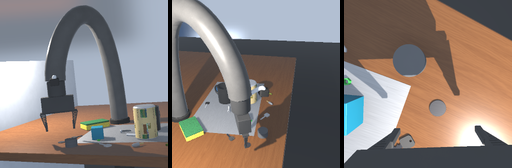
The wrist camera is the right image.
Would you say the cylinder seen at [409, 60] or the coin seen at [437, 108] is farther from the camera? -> the coin
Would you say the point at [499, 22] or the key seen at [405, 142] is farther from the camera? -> the point at [499, 22]
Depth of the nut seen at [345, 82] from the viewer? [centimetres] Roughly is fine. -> 21 cm
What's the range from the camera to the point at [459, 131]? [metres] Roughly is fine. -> 0.21 m
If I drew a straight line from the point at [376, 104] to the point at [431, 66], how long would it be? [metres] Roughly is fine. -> 0.10 m
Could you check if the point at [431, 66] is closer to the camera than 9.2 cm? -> no
